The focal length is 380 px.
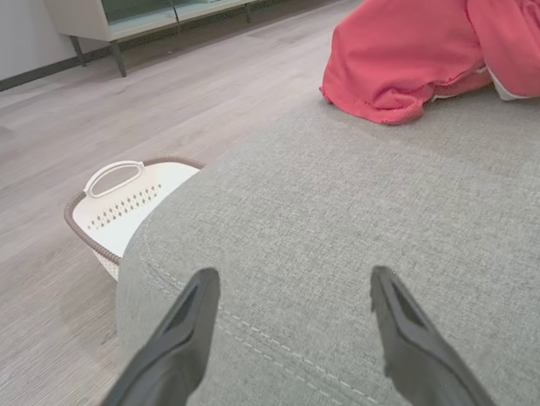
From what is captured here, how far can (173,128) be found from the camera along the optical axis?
1.235 metres

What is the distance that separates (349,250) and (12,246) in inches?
34.39

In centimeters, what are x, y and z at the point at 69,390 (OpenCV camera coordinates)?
(-29.9, 27.7, 54.7)

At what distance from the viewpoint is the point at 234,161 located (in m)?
0.294

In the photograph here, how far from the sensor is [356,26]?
30.0cm

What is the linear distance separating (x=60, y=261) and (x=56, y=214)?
0.180 metres

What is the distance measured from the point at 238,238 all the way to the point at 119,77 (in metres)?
1.683

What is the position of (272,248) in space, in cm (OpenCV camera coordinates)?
(0.2, 2.5, 20.8)

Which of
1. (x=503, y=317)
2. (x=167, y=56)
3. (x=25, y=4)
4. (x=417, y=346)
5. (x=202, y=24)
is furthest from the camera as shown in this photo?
(x=202, y=24)

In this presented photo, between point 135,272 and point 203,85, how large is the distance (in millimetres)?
1389

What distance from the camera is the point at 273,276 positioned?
19.3cm

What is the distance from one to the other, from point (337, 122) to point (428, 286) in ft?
0.567

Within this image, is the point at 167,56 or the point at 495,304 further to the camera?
the point at 167,56

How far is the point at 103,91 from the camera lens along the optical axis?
1.552 meters

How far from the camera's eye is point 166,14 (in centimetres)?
176.9

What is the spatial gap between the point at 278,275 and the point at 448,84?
0.195 meters

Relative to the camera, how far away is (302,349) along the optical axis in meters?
0.161

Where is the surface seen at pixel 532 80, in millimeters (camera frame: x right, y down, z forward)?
(172, -80, 245)

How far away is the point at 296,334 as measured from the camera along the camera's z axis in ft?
0.547

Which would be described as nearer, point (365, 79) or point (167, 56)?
point (365, 79)

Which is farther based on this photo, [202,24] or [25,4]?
[202,24]

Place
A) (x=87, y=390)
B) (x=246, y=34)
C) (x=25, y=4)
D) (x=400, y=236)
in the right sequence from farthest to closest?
(x=246, y=34)
(x=25, y=4)
(x=87, y=390)
(x=400, y=236)

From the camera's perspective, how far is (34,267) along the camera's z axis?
771 mm
